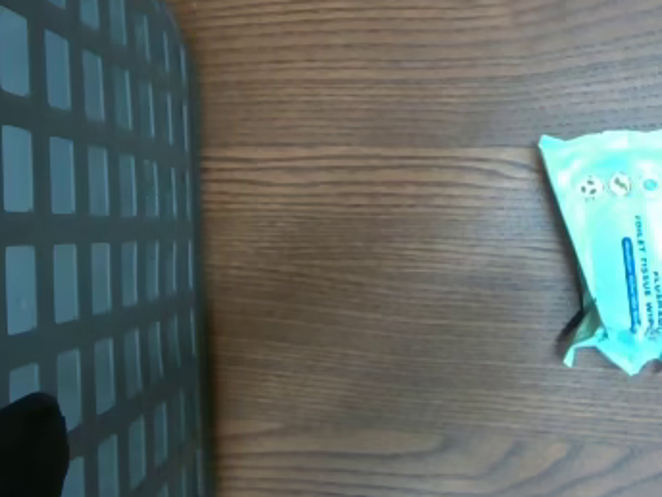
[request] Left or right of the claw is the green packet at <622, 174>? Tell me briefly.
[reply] Going by the photo, right.
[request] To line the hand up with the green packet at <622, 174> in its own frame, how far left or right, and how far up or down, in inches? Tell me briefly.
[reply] The gripper should go 4.9 in right and 2.1 in down.
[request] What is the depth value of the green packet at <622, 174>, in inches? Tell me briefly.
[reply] 12.8 in or so.
